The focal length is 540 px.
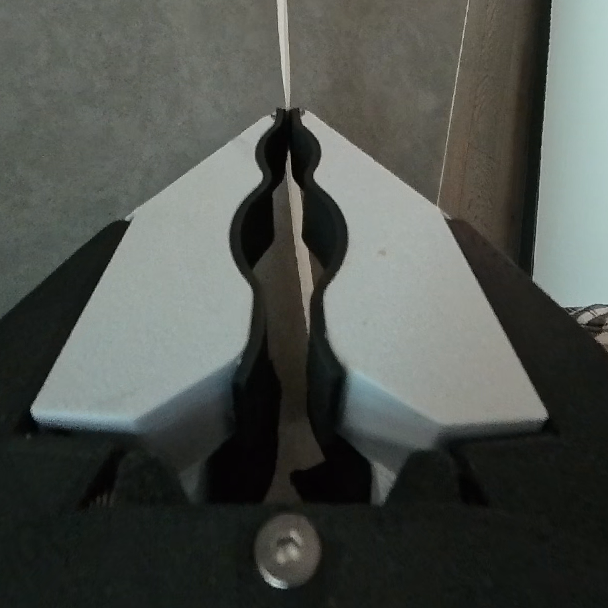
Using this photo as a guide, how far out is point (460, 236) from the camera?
9.1 cm

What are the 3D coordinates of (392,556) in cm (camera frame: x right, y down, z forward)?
(0.8, 2.1, 5.6)

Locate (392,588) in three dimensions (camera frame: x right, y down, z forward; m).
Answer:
(0.008, 0.023, 0.054)

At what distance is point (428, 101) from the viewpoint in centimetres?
19.4

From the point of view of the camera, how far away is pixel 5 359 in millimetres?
74

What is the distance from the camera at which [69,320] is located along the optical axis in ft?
0.26

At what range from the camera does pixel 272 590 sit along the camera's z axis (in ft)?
0.18

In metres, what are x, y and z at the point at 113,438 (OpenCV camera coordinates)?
(-0.022, 0.014, 0.068)

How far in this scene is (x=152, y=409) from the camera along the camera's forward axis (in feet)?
0.23

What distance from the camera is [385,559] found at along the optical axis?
5.6 centimetres

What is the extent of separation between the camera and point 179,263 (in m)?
0.09

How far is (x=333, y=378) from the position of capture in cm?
7.5
